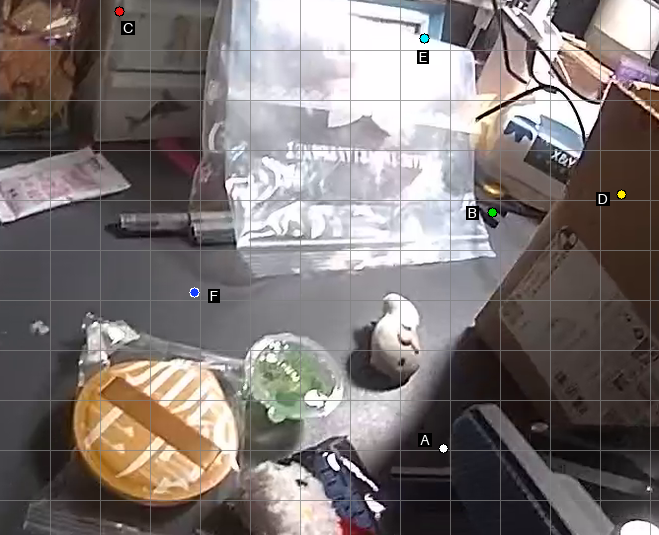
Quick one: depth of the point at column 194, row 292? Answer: around 0.319 metres
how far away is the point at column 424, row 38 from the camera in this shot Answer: around 0.427 metres
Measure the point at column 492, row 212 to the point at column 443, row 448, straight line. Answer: around 0.252 metres
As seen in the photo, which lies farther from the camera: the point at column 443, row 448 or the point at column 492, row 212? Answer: the point at column 492, row 212
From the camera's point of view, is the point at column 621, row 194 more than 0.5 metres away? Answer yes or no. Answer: no
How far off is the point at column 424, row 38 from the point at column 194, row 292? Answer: around 0.258 metres
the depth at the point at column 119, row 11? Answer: around 0.322 metres
